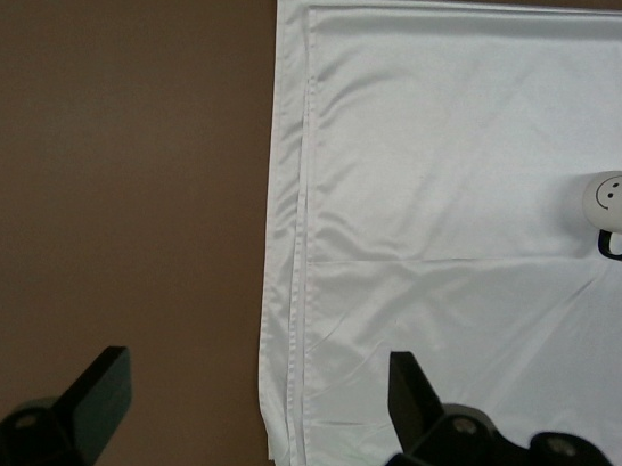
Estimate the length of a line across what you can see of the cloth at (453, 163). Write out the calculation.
Actual size ≈ 57.7 cm
Endpoints: (453, 3), (453, 401)
Apparent size = 401 − 3 = 398 px
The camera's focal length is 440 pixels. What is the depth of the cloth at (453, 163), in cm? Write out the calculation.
Depth = focal length × actual size / apparent size = 440 × 57.7 / 398 = 63.8 cm
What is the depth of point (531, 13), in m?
0.611
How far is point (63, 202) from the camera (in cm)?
63.2
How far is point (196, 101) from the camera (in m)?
0.622
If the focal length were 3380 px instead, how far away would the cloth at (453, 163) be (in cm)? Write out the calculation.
Depth = focal length × actual size / apparent size = 3380 × 57.7 / 398 = 490.0 cm
